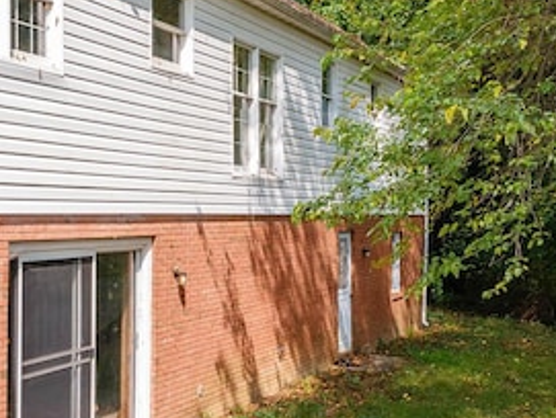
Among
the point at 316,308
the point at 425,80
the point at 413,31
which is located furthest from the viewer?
the point at 316,308

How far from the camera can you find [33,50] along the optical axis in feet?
24.2

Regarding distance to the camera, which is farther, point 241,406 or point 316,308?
point 316,308

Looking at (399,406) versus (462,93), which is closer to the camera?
(462,93)

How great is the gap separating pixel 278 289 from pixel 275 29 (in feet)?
14.0

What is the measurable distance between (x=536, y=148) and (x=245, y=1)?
508cm

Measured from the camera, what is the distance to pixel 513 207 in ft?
27.5

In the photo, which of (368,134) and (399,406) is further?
(399,406)

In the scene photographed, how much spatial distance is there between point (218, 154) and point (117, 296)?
290 cm

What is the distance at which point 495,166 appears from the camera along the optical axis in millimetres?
8600

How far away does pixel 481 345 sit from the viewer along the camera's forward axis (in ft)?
62.8

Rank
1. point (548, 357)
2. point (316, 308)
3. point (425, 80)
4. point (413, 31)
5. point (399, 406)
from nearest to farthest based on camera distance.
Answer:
point (425, 80) < point (413, 31) < point (399, 406) < point (316, 308) < point (548, 357)

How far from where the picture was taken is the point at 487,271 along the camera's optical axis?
2672 centimetres

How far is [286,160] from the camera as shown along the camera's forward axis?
13.0m

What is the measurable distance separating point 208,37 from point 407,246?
395cm

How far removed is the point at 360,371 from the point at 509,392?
106 inches

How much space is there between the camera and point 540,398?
44.9 feet

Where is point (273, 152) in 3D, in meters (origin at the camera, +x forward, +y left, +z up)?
(12.75, 0.08, 0.94)

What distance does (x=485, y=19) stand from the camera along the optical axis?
8.29m

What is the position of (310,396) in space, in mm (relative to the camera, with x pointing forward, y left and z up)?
(12666, -525, -3097)

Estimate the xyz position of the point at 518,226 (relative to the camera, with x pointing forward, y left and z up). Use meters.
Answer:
(8.06, -2.46, -0.18)

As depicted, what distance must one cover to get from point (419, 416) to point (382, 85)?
8457 millimetres

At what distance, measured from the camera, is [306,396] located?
41.5ft
